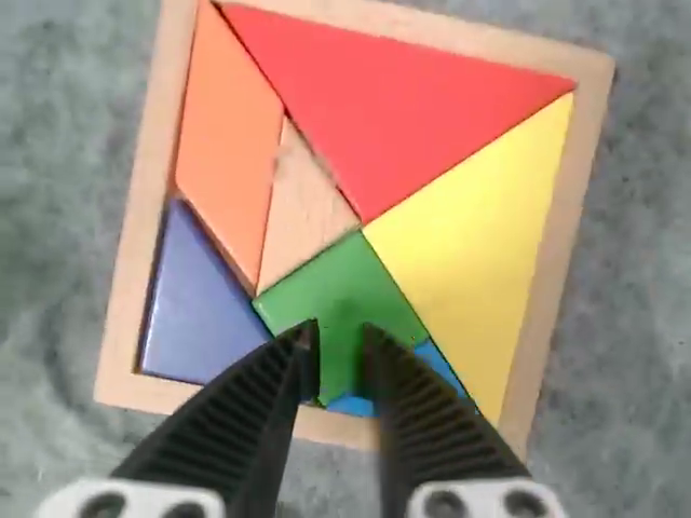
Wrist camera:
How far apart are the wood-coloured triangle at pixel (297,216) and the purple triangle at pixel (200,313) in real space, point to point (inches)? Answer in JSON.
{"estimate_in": 1.5}
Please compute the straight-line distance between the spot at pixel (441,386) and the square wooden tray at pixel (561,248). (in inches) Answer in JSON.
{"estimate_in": 2.5}
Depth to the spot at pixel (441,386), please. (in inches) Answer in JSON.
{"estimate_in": 4.0}
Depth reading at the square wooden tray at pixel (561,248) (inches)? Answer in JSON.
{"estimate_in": 5.5}
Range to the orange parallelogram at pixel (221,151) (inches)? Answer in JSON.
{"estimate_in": 5.5}
